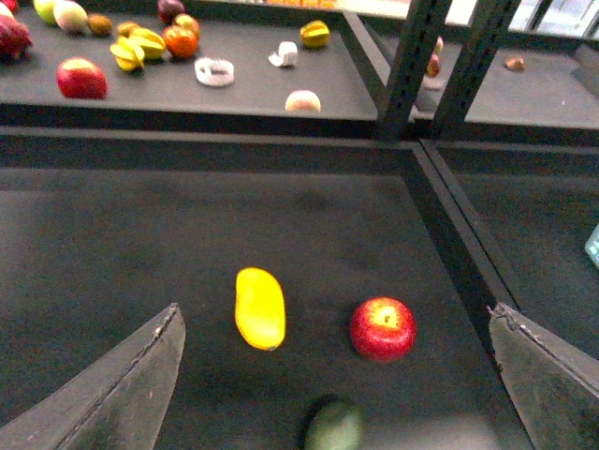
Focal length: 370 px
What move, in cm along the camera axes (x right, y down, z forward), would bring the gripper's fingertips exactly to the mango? [-5.6, 7.3, 35.7]
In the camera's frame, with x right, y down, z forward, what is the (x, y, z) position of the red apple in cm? [9.9, 11.8, 44.5]
